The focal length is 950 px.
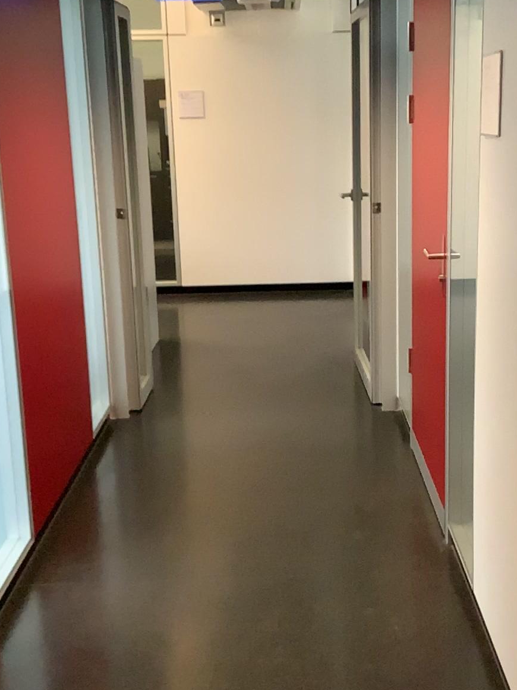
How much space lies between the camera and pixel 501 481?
2508 mm

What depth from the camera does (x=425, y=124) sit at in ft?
12.4

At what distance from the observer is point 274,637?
9.55ft

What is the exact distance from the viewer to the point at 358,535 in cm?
356

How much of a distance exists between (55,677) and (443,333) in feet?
5.53

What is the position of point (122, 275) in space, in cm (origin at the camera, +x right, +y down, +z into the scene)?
(-70, -36, 495)

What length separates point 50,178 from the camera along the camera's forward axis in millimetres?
3797

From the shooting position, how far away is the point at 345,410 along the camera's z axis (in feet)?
16.1

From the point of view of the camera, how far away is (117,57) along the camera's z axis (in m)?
4.75

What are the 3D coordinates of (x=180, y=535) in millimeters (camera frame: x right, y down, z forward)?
(-292, 712, 3616)

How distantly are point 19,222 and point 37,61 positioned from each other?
691mm

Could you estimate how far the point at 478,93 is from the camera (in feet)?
8.99

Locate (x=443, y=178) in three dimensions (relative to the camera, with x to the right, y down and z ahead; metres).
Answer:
(0.66, -0.60, 3.34)

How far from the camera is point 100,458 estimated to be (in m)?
4.48
